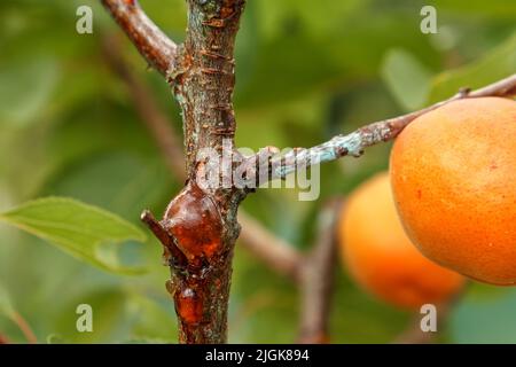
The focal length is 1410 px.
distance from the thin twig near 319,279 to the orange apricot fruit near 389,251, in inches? roughly 1.5 inches
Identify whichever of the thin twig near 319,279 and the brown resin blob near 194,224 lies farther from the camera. the thin twig
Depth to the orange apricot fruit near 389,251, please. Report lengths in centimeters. roughly 52.9 centimeters
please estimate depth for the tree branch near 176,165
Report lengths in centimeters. roughly 57.5 centimeters
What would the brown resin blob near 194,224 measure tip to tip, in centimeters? roughly 2.0 centimeters
